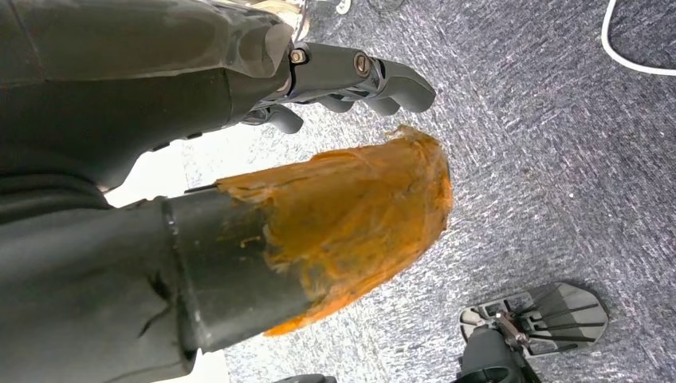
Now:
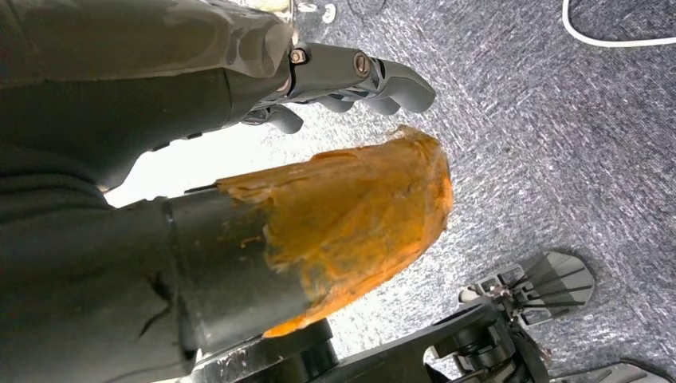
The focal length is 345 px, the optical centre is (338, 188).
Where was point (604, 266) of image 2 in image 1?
[619, 304]
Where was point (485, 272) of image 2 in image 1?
[490, 294]
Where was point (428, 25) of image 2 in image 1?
[451, 27]
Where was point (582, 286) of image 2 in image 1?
[593, 323]
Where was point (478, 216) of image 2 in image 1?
[488, 236]
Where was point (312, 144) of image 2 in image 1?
[315, 145]
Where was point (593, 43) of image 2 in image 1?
[632, 67]
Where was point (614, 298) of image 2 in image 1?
[626, 338]
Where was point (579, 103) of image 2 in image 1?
[610, 130]
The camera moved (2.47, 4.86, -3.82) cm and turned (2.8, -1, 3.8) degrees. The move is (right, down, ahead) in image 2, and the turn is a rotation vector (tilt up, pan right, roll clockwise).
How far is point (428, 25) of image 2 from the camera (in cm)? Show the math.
Same point in image 1: (451, 27)
Lens distortion: small
Without the rotation = (451, 27) rotated by (-2.8, 1, -3.8) degrees = (445, 39)
Shift in x = 445 - 428 = 17 px
Pixels from centre = 445 - 338 = 107 px
Depth = (focal length · move right - pixels from centre · move ahead) / shift = (345 · 2.47 - 107 · (-3.82)) / 17 = (852.15 - (-408.74)) / 17 = 1260.89 / 17 = 74.2 cm
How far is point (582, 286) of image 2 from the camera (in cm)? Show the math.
Same point in image 1: (593, 323)
Lens distortion: small
Without the rotation = (593, 323) rotated by (-2.8, 1, -3.8) degrees = (617, 327)
Shift in y = 327 - 286 = 41 px
Pixels from centre = 327 - 188 = 139 px
Depth = (focal length · move down - pixels from centre · move ahead) / shift = (345 · 4.86 - 139 · (-3.82)) / 41 = (1676.7 - (-530.98)) / 41 = 2207.68 / 41 = 53.8 cm
